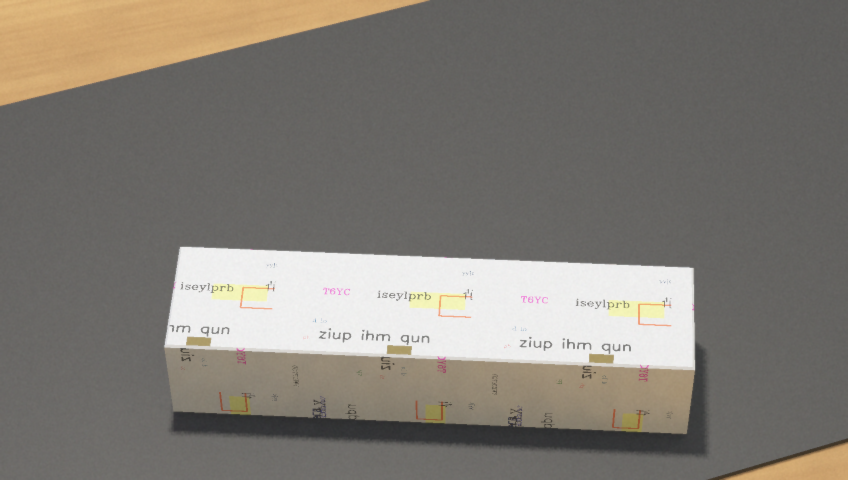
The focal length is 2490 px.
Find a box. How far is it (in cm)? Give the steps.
Pixel: (432, 340)
Opposite edges: (167, 327), (694, 351)
Span in the image = sqrt((694 - 167)**2 + (351 - 327)**2) = 528 px
True span ~ 18.6 cm
Distance from the camera = focal length * true span / span in the image = 2490 * 18.6 / 528 = 87.7 cm
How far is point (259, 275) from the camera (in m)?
0.899
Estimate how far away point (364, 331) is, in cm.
88.2
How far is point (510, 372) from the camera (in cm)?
87.9
